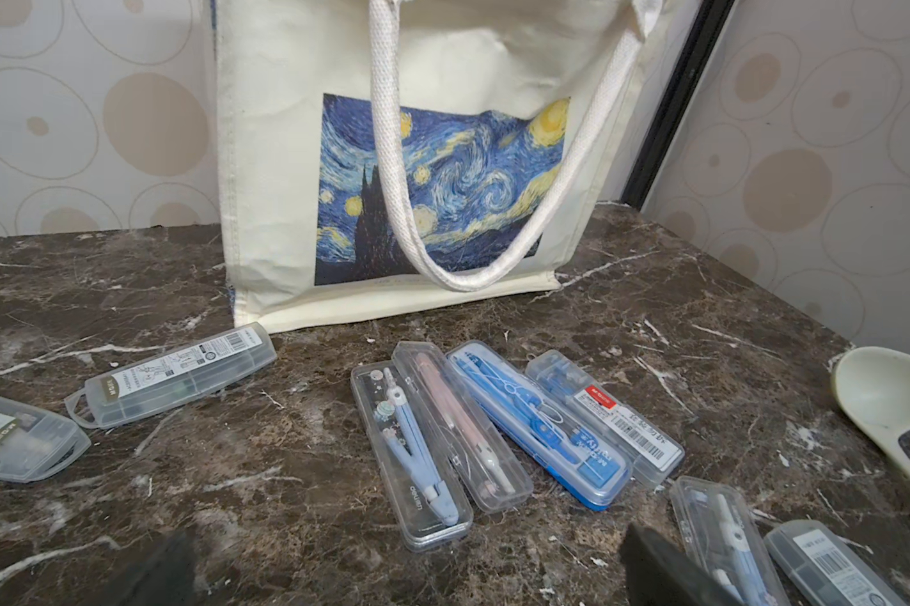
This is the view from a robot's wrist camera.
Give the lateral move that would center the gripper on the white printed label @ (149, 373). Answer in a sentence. Measured left/right from the fingertips, the white printed label @ (149, 373) sits 18.7 cm left.
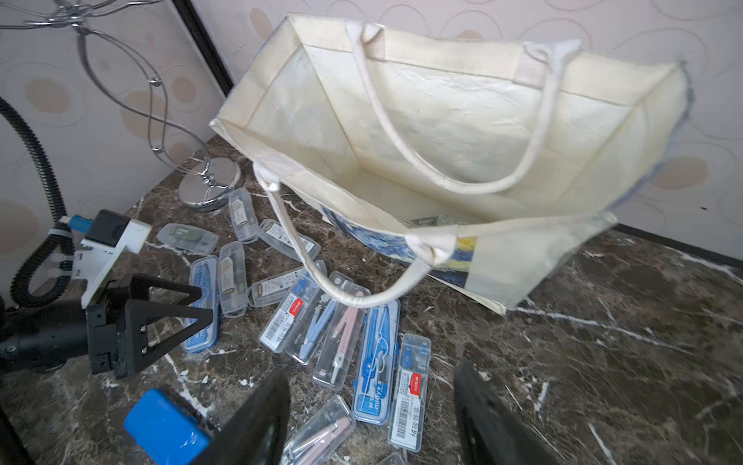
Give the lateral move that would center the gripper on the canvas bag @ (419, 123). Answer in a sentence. Measured left/right from the fingertips, the canvas bag @ (419, 123) sits 6.3 cm right.
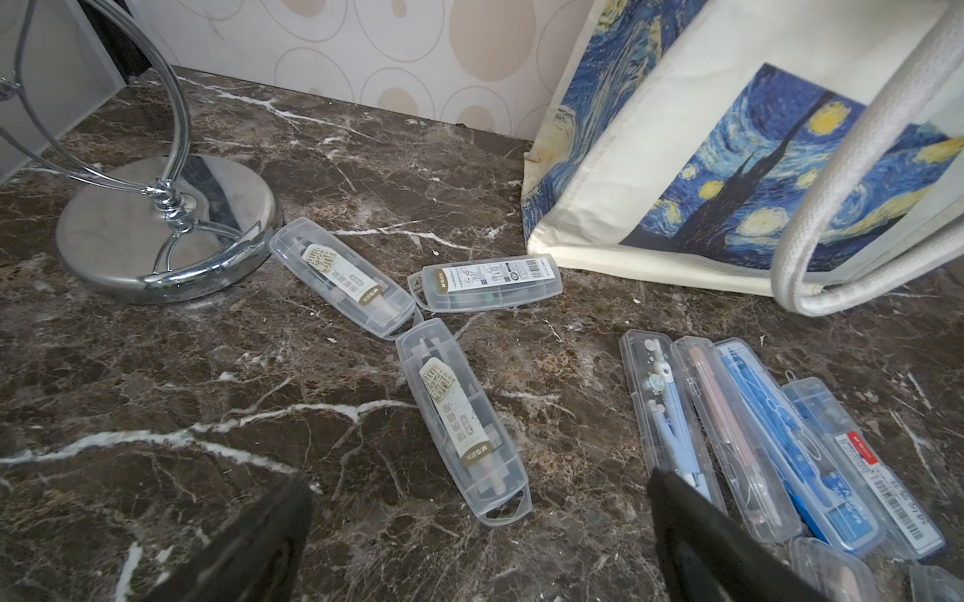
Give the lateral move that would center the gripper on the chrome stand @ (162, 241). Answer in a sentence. Measured left/right from the fingertips, the chrome stand @ (162, 241) sits 23.8 cm left.
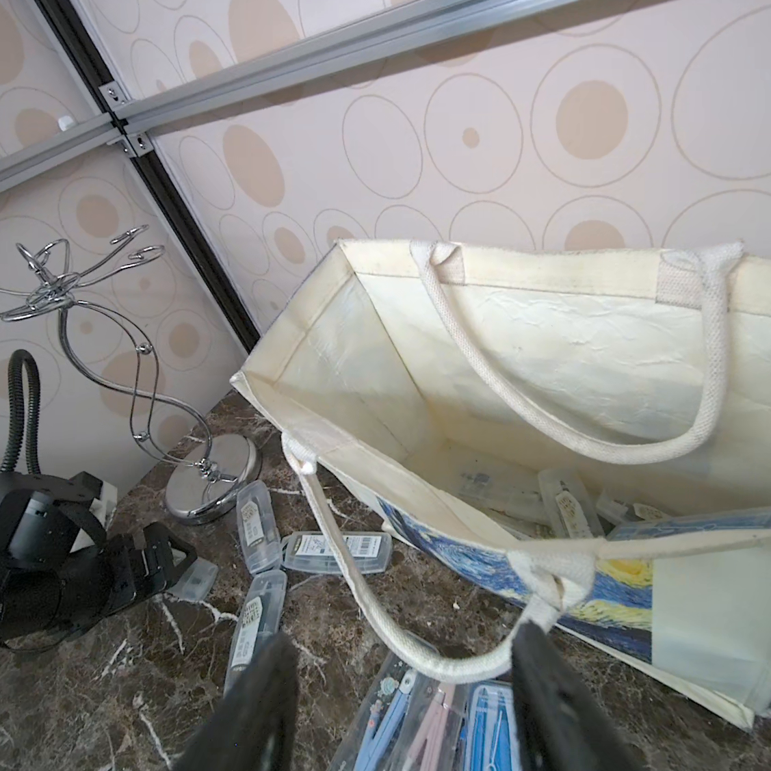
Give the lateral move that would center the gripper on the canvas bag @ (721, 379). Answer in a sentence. Measured left/right from the fingertips, the canvas bag @ (721, 379) sits 18.1 cm right.
